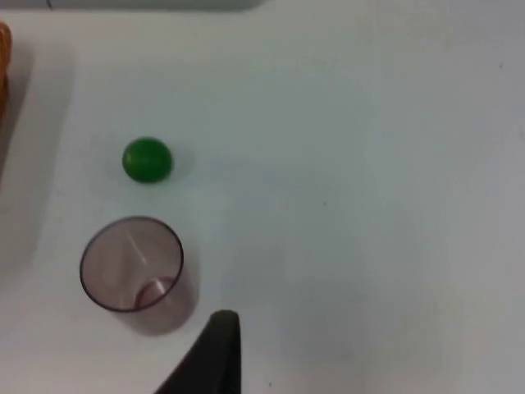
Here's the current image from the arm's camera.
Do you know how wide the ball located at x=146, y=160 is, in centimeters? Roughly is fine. 5 centimeters or so.
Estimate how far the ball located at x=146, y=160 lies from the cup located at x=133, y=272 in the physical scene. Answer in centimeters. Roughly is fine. 11 centimeters
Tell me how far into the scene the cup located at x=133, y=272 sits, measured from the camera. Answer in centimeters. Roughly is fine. It's 41 centimeters away.
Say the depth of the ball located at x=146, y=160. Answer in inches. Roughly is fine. It's 18 inches away.
